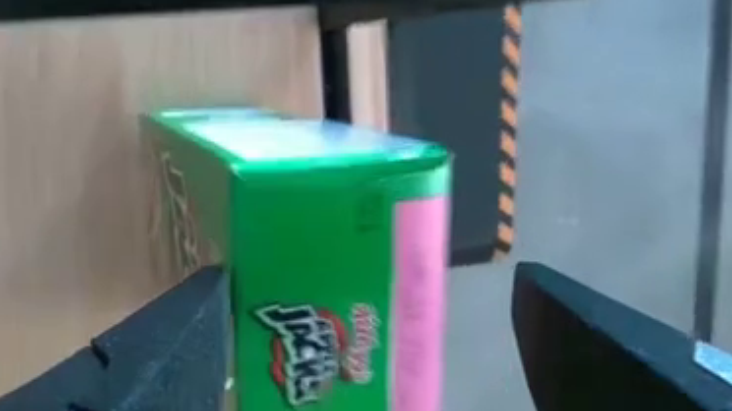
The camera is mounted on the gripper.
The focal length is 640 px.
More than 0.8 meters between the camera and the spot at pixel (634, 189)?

Yes

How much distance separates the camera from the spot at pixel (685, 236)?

1.66 meters

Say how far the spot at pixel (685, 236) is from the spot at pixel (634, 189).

0.22 meters

